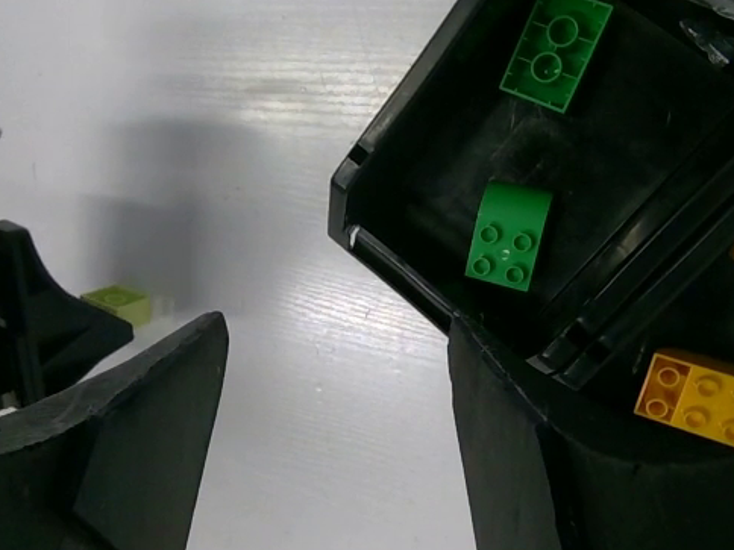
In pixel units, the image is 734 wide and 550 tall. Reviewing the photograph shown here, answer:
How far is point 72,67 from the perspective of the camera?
1.237ft

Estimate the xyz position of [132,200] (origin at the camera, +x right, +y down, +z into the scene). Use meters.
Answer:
(-0.152, -0.048, 0.381)

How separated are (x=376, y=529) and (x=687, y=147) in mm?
271

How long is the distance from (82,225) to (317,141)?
0.616 feet

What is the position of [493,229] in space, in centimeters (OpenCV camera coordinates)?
(6.0, -2.2, 28.2)

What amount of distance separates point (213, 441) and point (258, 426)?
40mm

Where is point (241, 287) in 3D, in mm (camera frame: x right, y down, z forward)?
(-77, 7, 365)

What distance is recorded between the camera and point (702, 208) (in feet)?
0.67

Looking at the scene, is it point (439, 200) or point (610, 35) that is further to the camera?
point (439, 200)

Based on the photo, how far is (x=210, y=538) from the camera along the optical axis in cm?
42.0

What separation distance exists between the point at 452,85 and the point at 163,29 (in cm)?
19.5

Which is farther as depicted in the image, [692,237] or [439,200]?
[439,200]

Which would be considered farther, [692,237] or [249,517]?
[249,517]

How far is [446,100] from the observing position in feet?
0.86

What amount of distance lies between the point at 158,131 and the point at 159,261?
0.272 ft

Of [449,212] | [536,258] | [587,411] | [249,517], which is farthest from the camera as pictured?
[249,517]

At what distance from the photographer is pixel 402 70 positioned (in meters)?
0.30

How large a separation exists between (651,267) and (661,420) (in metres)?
0.10

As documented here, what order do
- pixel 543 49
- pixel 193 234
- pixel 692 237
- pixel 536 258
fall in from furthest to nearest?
pixel 193 234 → pixel 536 258 → pixel 543 49 → pixel 692 237

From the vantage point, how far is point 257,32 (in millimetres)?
325

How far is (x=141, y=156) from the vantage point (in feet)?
1.22

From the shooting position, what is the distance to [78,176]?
39.4cm

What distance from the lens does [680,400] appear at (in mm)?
269
